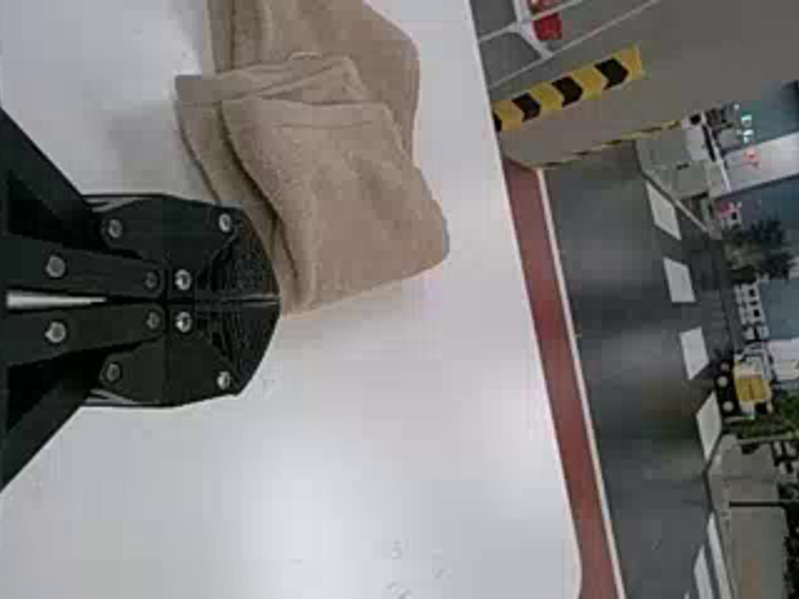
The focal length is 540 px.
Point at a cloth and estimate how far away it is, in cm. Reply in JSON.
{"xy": [295, 143], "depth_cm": 31.0}
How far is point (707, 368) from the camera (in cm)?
764.9
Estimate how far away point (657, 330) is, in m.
5.33
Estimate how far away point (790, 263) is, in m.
11.70
